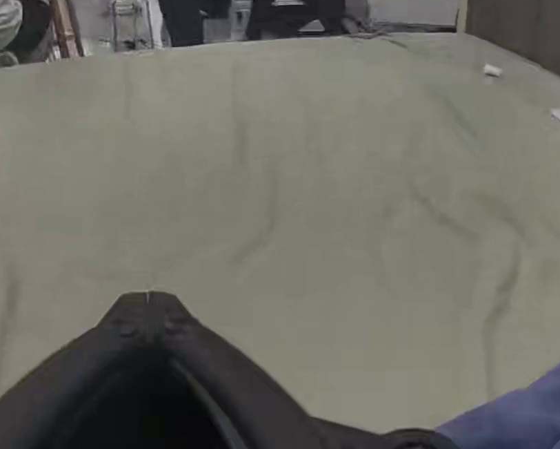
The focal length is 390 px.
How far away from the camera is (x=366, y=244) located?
1.370ft

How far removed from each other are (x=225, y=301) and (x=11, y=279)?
20.5cm

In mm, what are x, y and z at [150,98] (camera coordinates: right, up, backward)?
(-234, 230, -664)

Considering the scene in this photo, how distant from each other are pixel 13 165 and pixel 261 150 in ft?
1.172

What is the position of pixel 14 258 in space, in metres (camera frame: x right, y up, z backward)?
(-0.260, -0.046, -0.336)

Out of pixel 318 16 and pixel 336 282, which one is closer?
pixel 336 282

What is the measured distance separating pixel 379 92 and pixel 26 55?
135.1cm

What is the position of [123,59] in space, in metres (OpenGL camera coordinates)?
(-0.377, 0.405, -0.851)

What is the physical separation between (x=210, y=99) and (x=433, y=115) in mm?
408

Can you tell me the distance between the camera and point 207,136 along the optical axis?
56.4cm

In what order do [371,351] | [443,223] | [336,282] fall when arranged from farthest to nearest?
1. [443,223]
2. [336,282]
3. [371,351]

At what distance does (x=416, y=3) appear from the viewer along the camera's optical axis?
9.806 ft

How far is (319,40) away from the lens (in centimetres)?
104.0

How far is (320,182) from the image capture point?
1.630ft

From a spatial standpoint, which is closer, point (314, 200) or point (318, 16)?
point (314, 200)

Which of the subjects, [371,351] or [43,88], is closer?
[371,351]

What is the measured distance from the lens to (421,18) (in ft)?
10.145

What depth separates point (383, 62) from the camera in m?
0.902

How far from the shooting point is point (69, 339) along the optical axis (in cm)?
28.4

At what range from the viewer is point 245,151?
53.9 cm

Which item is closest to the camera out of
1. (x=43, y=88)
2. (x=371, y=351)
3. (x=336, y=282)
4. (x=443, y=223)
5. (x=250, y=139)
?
(x=371, y=351)

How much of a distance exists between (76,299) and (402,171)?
424 mm

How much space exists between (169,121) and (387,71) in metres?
0.531
